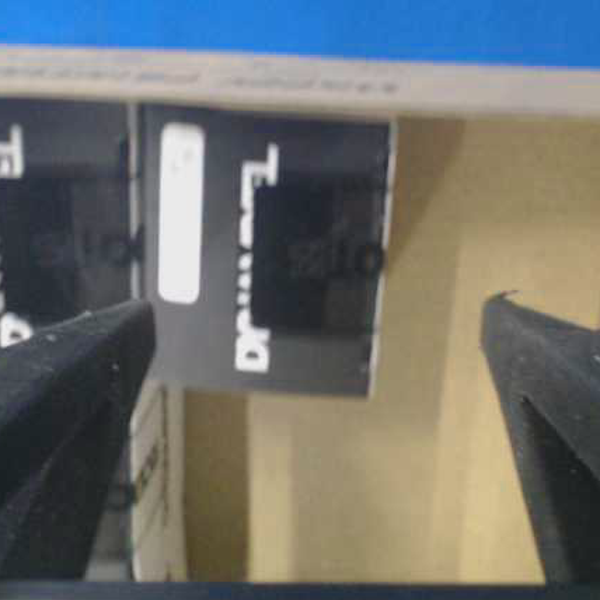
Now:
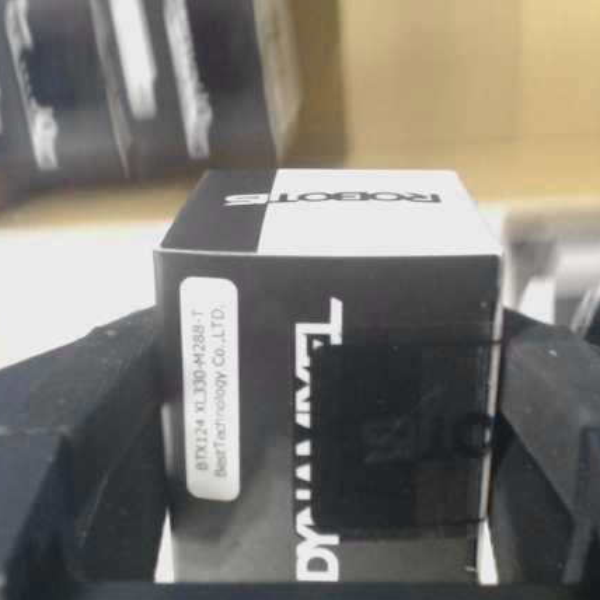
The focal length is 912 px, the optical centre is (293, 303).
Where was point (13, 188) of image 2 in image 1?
out of view
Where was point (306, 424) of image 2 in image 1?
out of view
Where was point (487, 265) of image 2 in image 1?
moved
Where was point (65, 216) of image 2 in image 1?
out of view
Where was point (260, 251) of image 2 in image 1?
out of view
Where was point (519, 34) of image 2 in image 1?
out of view
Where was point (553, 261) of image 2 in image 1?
out of view
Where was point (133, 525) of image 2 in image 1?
on the gripper
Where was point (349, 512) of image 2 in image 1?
out of view
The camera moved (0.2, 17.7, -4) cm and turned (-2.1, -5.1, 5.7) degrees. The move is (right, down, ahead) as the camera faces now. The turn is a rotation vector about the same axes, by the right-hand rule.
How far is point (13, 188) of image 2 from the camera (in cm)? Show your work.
Match in image 1: out of view, so can't triangulate
Estimated depth ≈ 30.3 cm
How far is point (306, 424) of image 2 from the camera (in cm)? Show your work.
Match in image 1: out of view, so can't triangulate
Estimated depth ≈ 12.6 cm
